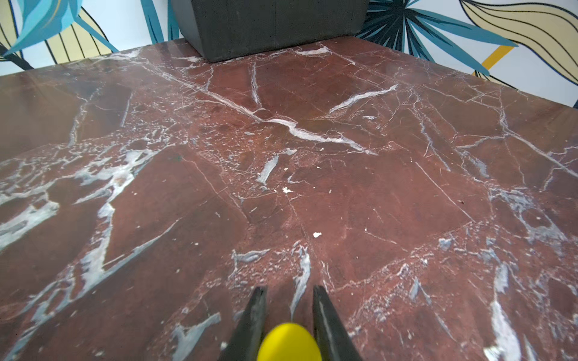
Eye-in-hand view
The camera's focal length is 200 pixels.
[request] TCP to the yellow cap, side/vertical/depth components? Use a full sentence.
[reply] Relative to the jaws and in their own frame, the yellow cap is 0.1 cm to the right, 0.2 cm down and 1.8 cm back.
